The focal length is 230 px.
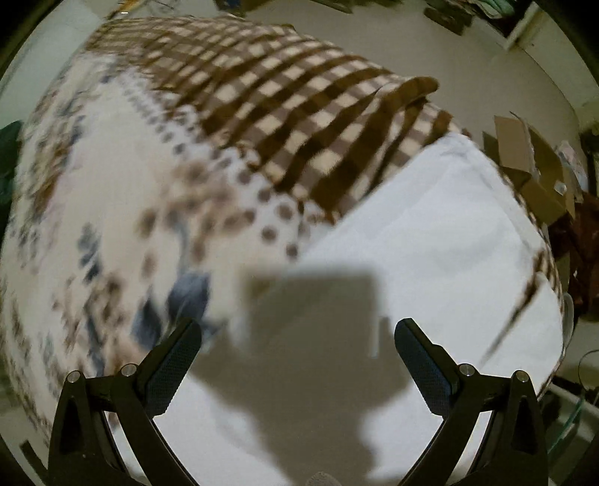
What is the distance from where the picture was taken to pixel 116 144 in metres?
0.18

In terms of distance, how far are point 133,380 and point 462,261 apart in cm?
21.1

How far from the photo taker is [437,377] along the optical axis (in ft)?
0.21

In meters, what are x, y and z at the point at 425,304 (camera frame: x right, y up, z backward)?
(0.090, -0.038, -0.147)

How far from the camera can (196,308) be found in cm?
15.8

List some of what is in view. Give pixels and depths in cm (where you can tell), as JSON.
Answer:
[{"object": "open brown cardboard box", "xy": [531, 164]}, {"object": "white pants", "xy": [430, 243], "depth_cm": 15.0}]

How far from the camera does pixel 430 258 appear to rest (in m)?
0.15

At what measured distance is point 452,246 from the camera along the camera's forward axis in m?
0.15

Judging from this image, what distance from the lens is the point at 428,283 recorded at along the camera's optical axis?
14.8 centimetres

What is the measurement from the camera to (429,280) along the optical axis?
14.8cm

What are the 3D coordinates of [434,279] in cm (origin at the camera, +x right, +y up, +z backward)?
(9.8, -1.9, -14.8)

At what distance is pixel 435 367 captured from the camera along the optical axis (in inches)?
2.65

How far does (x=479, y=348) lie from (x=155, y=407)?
227 millimetres
